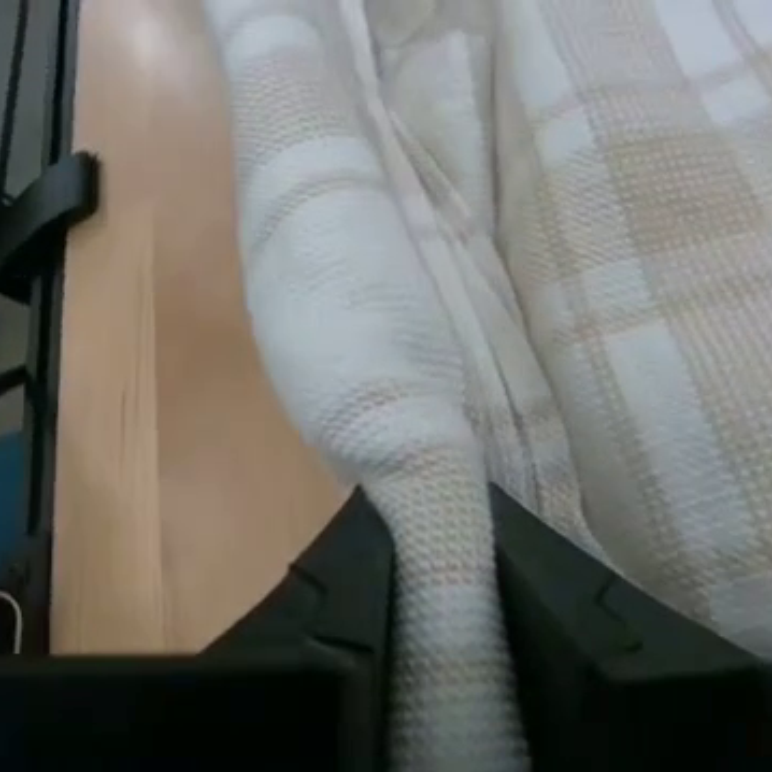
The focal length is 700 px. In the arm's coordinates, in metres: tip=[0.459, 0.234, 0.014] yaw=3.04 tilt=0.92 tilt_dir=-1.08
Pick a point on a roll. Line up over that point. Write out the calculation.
Roll: at (411, 463)
Going straight down, the gripper lands at: (437, 508)
Offset right in the image ≈ 0.009 m (as if seen from straight overhead; perspective puts the point's pixel left of the landing spot)
Offset up in the image ≈ 0.001 m
Image right, in the arm's axes = (cos(yaw), sin(yaw)) = (cos(3.04), sin(3.04)) = (-0.995, 0.101)
Image up, in the arm's axes = (-sin(yaw), cos(yaw)) = (-0.101, -0.995)
Move = offset right × image right + offset up × image up = 0.009 × (-0.995, 0.101) + 0.001 × (-0.101, -0.995) = (-0.009, 0.000) m
New position = tip + move = (0.459, 0.234) + (-0.009, 0.000) = (0.450, 0.234) m
Length of the move = √((-0.009)² + 0.000²) = 0.009 m
Lined up before moving (within 0.02 m)? 0.009 < 0.02, so yes
